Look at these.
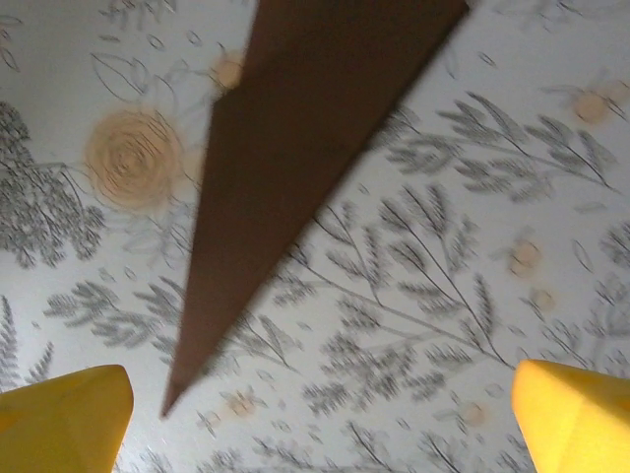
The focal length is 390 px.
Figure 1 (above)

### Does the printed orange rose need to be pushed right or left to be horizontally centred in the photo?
Right

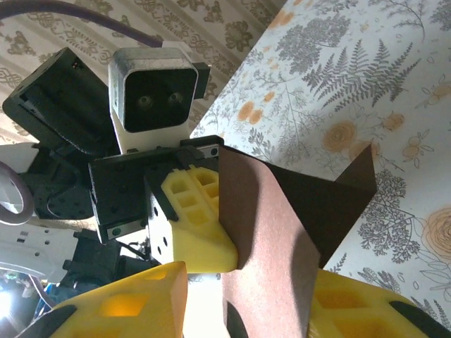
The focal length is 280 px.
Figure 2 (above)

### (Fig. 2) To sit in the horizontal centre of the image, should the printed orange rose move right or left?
Left

